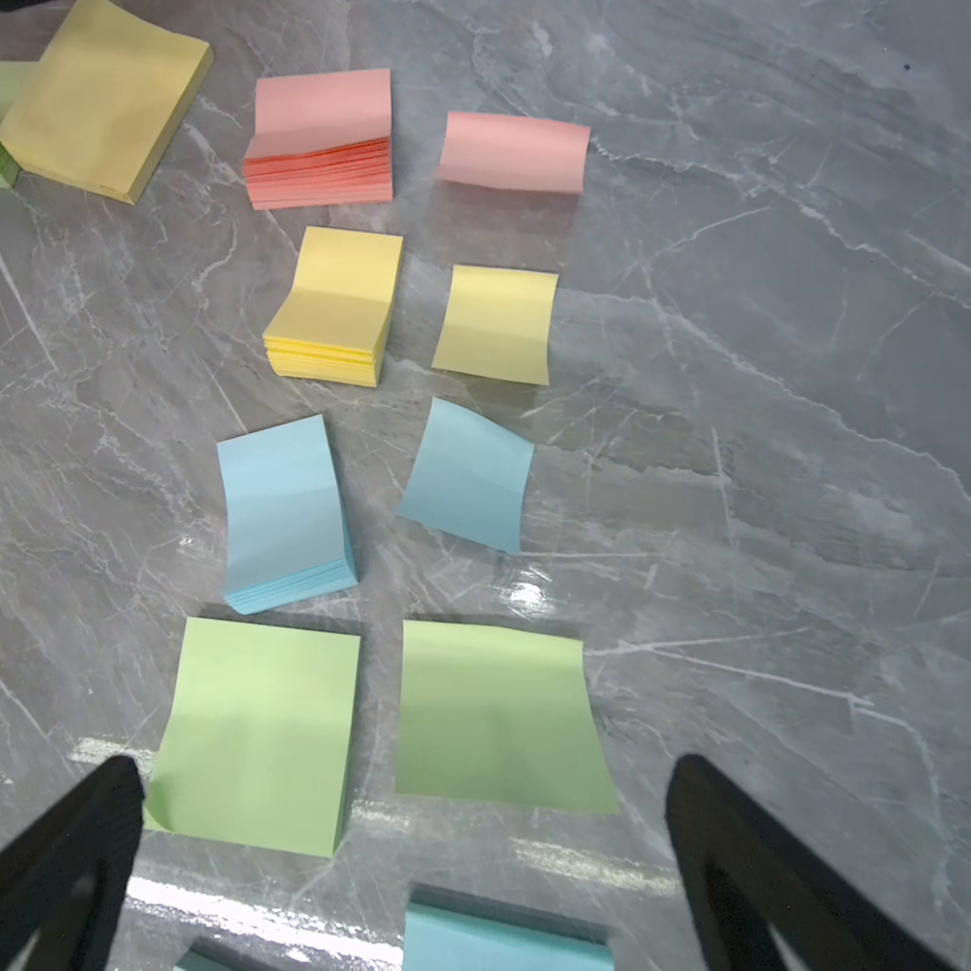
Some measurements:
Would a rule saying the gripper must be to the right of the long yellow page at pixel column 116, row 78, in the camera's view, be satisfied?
yes

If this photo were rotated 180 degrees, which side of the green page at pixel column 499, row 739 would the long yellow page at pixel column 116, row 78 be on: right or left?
right

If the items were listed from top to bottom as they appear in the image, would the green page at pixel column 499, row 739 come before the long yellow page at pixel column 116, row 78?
no

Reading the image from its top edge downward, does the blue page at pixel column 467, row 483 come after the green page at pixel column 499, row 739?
no

